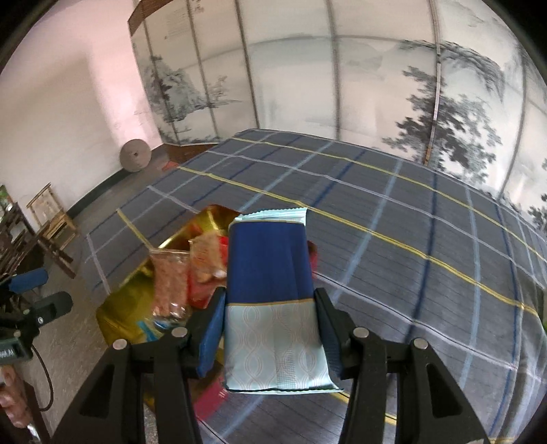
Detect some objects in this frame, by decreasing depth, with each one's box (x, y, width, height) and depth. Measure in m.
- round gray disc: [119, 139, 32, 33]; 2.263 m
- clear snack packet: [190, 231, 38, 77]; 0.253 m
- clear snack packet: [149, 249, 41, 75]; 0.233 m
- red snack packet: [307, 241, 11, 31]; 0.219 m
- gold gift box: [96, 205, 144, 140]; 0.212 m
- red snack packet: [193, 375, 35, 45]; 0.134 m

